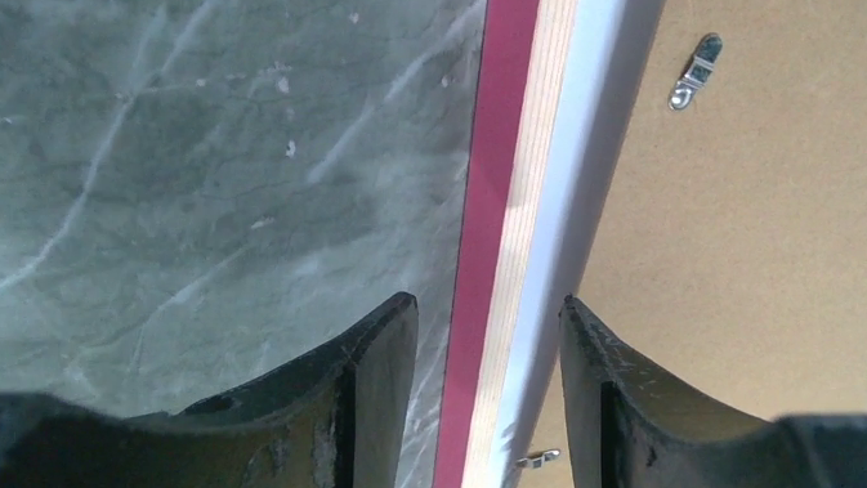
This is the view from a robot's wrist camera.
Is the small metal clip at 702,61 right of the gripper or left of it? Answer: Hmm, right.
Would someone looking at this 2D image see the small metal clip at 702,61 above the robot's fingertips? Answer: Yes.
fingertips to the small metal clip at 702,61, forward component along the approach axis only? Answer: Estimated 2.7in.
